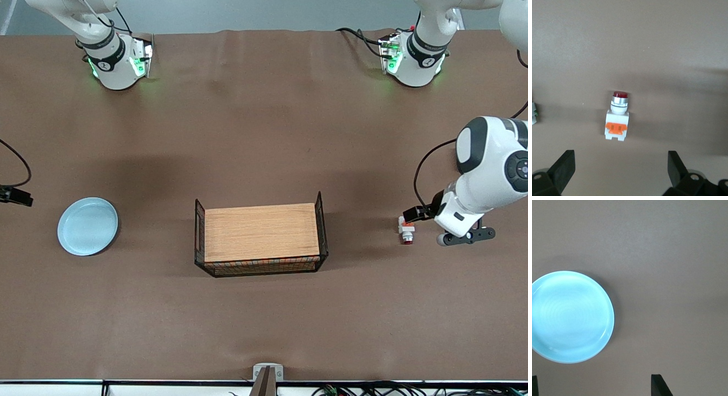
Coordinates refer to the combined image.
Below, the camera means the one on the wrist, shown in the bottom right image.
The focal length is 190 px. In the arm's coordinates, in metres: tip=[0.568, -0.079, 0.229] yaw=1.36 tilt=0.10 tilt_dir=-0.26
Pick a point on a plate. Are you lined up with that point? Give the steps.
Plate: pixel (566, 316)
Going straight down, the gripper lands at: (601, 314)
Offset right in the image ≈ -0.069 m
Offset up in the image ≈ -0.006 m
Image right, in the arm's axes = (cos(yaw), sin(yaw)) = (cos(1.36), sin(1.36)) = (0.209, 0.978)
Image up, in the arm's axes = (-sin(yaw), cos(yaw)) = (-0.978, 0.209)
Move = offset right · image right + offset up · image up = -0.069 · (0.209, 0.978) + (-0.006) · (-0.978, 0.209) = (-0.009, -0.069) m
New position = tip + move = (0.568, -0.079) + (-0.009, -0.069) = (0.559, -0.148) m
Distance to move = √((-0.009)² + (-0.069)²) = 0.070 m
Lined up (within 0.02 m)? 0.070 ≥ 0.02, so no
